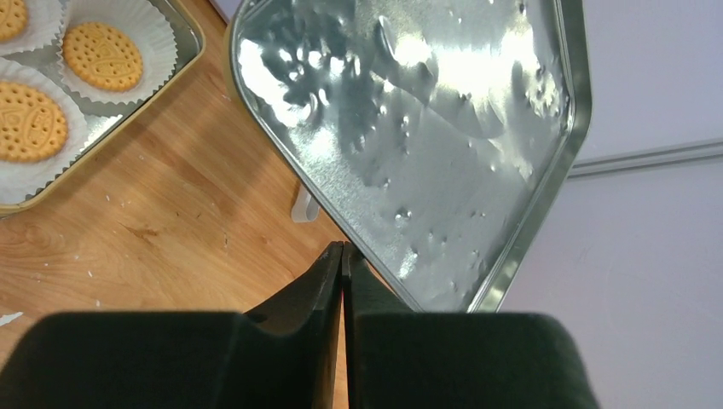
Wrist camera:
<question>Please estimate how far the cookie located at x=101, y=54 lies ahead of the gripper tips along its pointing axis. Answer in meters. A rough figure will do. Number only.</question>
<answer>0.17</answer>
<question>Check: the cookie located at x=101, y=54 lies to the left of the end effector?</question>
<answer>yes</answer>
